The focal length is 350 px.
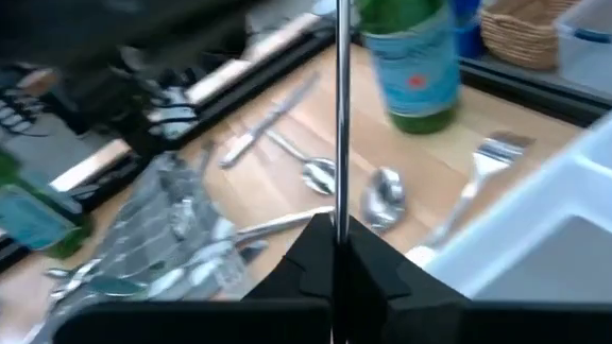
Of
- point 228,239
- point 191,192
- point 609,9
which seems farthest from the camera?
point 609,9

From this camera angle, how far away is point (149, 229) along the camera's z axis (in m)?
0.430

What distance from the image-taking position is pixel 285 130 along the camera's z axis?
0.480 metres

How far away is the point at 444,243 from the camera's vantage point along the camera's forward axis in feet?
0.917

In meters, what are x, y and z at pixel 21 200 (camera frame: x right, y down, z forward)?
(-0.348, 0.034, 0.413)

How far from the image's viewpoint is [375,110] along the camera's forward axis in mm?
431

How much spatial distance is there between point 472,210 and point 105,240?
0.446 m

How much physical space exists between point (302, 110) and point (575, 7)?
4.929ft

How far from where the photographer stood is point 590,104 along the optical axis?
0.296m

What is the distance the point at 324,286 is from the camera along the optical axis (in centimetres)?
6.3

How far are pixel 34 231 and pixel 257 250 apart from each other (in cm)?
30.9

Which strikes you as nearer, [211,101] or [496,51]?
[211,101]

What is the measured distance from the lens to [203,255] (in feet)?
1.203

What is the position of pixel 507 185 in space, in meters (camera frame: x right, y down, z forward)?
(0.170, 0.011, 0.293)

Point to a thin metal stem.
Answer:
(342,101)

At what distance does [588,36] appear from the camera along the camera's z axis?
4.319ft

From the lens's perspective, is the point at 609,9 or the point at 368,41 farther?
the point at 609,9

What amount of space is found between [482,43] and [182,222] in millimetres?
1856
